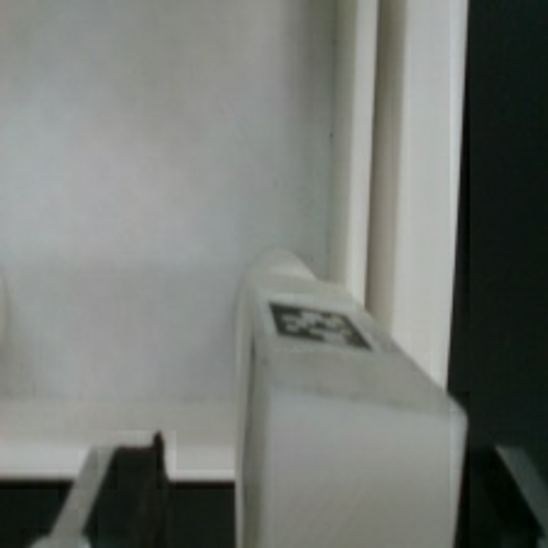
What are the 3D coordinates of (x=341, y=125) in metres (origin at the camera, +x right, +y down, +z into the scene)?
(0.024, -0.030, 0.143)

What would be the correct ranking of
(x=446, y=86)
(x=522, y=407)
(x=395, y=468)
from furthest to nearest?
(x=522, y=407)
(x=446, y=86)
(x=395, y=468)

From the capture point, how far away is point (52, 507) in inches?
5.89

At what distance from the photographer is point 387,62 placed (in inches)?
4.99

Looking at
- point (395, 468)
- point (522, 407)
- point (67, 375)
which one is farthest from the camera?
point (522, 407)

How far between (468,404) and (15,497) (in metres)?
0.183

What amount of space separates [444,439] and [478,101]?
11.3cm

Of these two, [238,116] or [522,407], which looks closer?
[238,116]

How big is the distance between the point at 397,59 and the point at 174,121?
7.7cm

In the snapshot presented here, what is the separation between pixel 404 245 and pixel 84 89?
11.3 centimetres

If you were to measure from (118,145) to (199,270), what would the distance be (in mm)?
38

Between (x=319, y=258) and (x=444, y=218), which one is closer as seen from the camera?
(x=444, y=218)

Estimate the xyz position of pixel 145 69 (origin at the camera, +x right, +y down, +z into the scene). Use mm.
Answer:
(-47, -40, 137)

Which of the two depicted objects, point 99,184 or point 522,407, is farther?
point 522,407

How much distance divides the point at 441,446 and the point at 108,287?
0.388 ft

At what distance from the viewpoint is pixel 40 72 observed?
133mm

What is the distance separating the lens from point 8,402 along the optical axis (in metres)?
0.142

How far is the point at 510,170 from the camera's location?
15.8cm

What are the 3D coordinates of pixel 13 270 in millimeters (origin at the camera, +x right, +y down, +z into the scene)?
(-94, 0, 138)

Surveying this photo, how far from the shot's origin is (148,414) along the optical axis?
14.3 cm

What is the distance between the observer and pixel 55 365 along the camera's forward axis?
143mm

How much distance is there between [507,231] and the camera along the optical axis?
6.31 inches

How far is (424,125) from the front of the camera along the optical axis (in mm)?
123
